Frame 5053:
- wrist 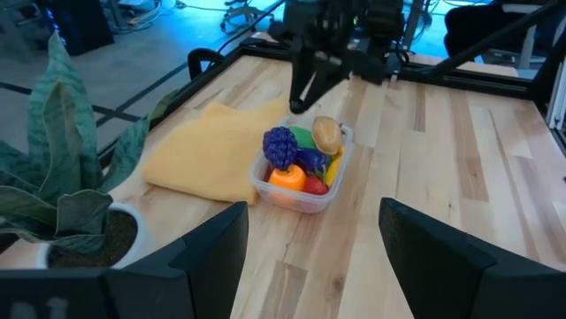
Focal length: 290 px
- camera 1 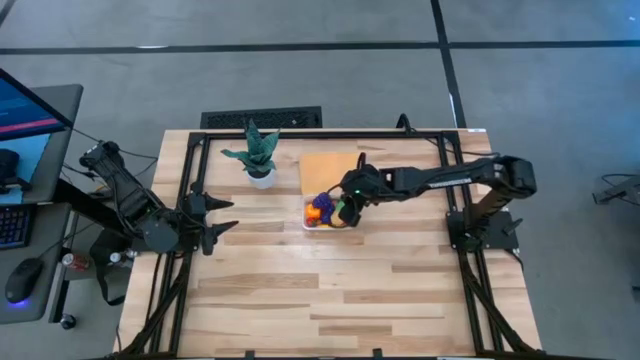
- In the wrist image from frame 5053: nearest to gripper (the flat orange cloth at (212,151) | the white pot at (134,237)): the white pot
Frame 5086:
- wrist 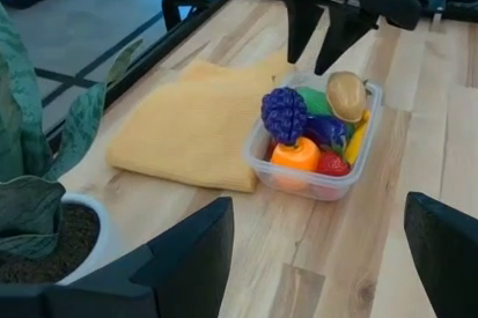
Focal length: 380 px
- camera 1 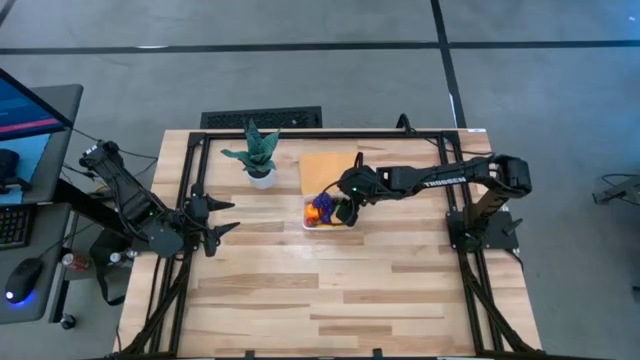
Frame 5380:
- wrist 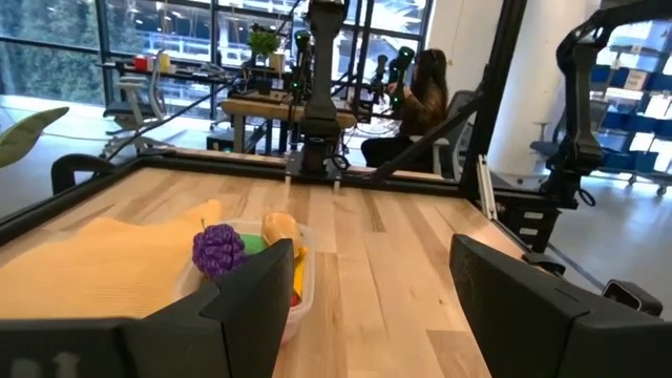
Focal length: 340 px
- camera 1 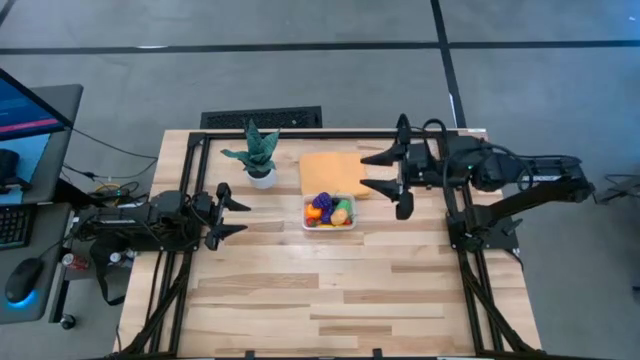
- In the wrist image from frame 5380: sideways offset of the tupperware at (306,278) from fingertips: 1.8 in left
